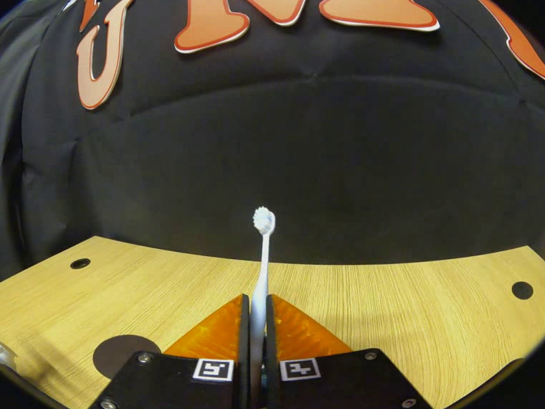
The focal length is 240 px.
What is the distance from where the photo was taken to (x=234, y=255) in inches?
15.78

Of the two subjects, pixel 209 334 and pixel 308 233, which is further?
pixel 308 233

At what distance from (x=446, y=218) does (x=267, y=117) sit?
0.298 meters

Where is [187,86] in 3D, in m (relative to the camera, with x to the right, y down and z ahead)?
(-0.121, -0.196, 0.277)

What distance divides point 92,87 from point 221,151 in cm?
39.3

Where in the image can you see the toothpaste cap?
(2, 354)

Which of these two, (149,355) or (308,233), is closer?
(149,355)

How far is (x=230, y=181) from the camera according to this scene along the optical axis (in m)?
0.332

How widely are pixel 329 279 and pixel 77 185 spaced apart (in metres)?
0.678

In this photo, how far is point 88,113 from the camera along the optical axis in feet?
1.186

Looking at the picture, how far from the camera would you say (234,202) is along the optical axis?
0.347 metres

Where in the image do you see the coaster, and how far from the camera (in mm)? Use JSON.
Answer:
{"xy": [122, 351], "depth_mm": 179}

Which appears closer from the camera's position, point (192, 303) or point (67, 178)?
point (192, 303)

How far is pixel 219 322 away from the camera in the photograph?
4.11 inches

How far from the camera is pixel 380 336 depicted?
0.199 meters

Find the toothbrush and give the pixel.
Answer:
(262, 258)

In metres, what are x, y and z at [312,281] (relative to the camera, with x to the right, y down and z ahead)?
(0.061, 0.131, 0.324)

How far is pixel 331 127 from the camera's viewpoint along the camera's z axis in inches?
10.08

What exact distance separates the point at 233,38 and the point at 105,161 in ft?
1.288

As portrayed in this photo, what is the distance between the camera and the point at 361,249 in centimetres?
32.6
